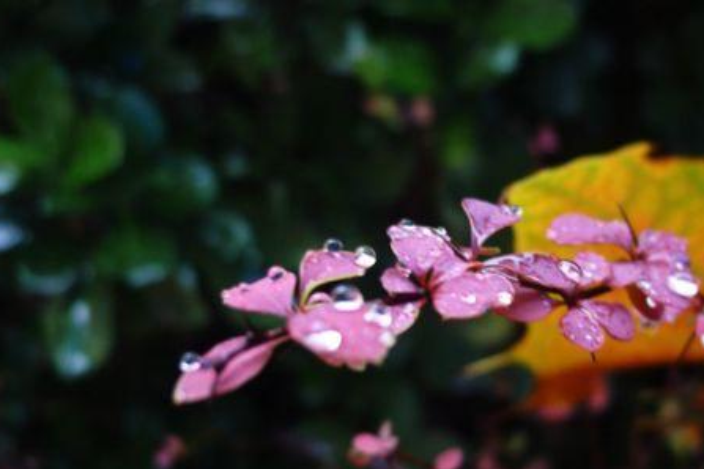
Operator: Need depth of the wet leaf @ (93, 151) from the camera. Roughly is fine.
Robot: Approx. 40 centimetres.
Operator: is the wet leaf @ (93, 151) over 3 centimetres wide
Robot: Nope.
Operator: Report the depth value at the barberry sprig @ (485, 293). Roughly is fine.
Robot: Approx. 27 centimetres.
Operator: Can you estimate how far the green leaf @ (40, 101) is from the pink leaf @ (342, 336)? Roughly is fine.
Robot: Approx. 19 centimetres.
